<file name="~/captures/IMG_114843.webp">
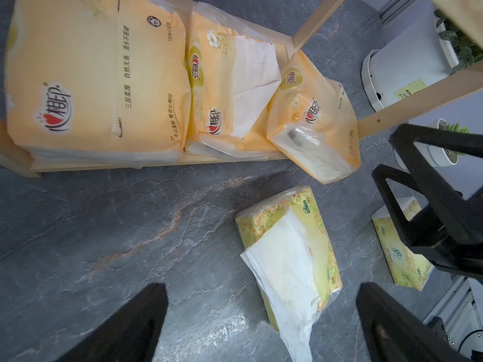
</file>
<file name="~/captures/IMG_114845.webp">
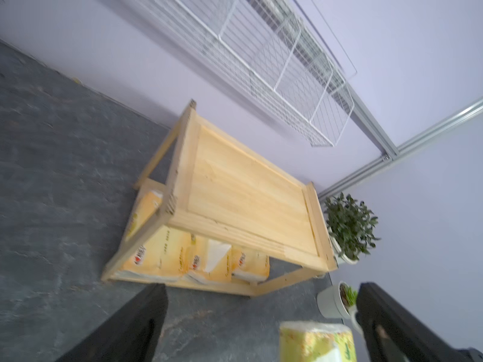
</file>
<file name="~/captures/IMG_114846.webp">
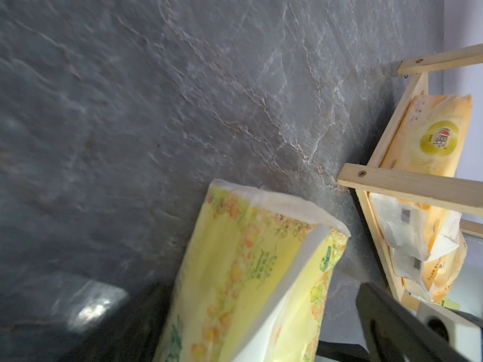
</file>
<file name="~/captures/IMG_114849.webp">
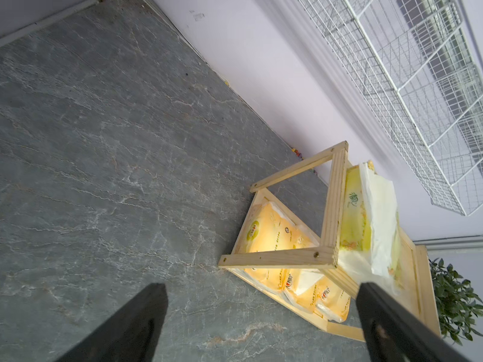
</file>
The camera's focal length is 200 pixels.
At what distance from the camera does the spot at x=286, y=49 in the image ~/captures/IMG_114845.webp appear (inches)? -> About 18.0 in
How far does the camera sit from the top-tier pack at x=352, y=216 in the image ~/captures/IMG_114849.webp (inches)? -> About 8.4 in
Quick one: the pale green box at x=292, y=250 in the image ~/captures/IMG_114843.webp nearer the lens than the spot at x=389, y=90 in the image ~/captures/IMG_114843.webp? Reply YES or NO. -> YES
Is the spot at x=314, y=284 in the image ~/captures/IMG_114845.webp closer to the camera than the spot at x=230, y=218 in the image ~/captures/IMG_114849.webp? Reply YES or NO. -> NO
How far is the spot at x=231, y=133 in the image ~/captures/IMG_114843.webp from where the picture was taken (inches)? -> About 7.5 in
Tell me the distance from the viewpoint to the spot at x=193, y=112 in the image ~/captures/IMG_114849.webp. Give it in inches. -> About 16.9 in
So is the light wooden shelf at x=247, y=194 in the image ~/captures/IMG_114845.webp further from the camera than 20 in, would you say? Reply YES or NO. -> NO
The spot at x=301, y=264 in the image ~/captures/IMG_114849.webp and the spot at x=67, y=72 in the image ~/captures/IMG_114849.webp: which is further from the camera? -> The spot at x=67, y=72 in the image ~/captures/IMG_114849.webp
